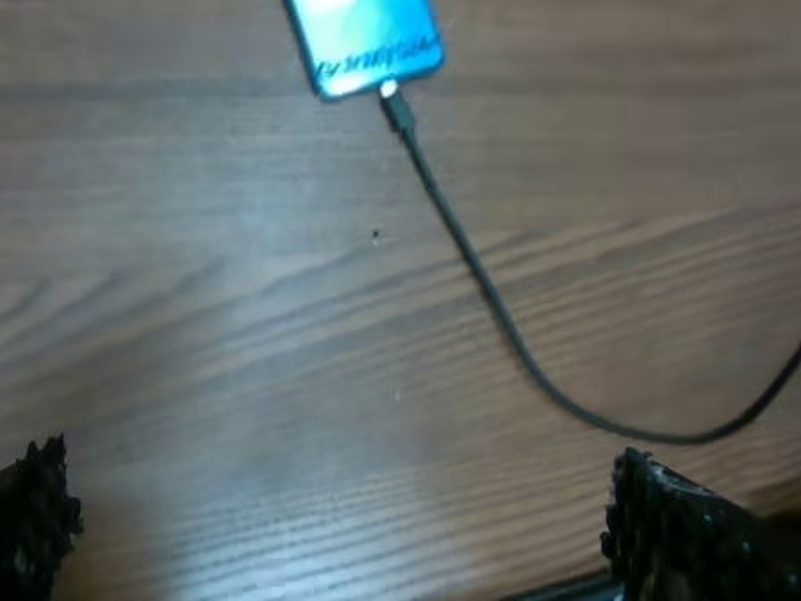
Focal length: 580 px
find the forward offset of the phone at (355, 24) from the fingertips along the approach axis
About 26.0 cm

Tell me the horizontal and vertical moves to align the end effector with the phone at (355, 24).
0.6 cm to the right, 6.0 cm up

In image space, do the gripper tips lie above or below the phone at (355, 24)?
Below

